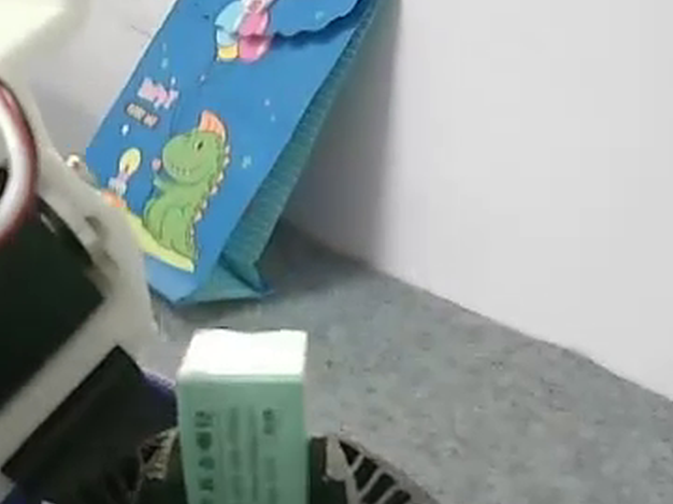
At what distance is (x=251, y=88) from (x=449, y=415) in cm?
29.7

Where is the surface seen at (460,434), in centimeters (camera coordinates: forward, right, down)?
(43.3, 6.4, 9.4)

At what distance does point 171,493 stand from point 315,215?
1.856ft

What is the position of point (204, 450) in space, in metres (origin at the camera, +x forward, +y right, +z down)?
(0.112, -0.018, 0.027)

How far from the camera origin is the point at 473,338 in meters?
0.525

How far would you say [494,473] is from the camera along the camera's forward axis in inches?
15.94

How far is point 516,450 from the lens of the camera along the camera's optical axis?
1.384 ft

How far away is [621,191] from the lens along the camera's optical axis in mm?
492

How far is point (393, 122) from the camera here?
0.597m

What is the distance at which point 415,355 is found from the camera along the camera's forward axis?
0.502 metres

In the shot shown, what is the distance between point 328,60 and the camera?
592 millimetres

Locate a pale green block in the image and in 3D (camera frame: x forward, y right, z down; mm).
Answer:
(240, 409), at (110, -13, 21)

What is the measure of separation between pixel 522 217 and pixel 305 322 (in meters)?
0.154

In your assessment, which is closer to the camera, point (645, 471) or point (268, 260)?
point (645, 471)

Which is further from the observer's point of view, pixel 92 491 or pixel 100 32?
pixel 100 32

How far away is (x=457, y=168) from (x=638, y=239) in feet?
0.426

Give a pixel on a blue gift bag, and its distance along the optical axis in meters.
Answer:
[236, 129], 0.622 meters

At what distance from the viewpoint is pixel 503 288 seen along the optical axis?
0.552 metres

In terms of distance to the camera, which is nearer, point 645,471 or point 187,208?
point 645,471
